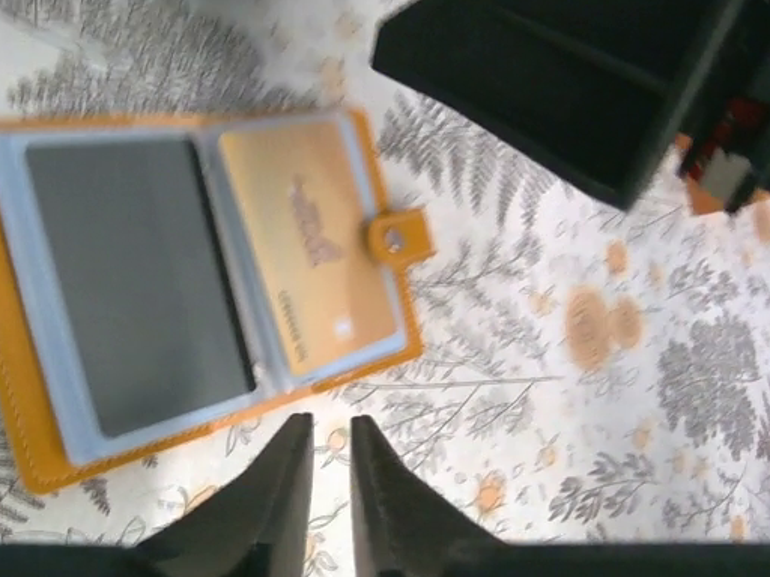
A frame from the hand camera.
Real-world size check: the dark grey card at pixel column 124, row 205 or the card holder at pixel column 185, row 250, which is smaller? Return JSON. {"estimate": "dark grey card"}
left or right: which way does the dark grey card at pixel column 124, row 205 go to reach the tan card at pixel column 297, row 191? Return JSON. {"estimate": "right"}
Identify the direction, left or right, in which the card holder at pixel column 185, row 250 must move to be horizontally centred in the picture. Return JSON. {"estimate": "right"}
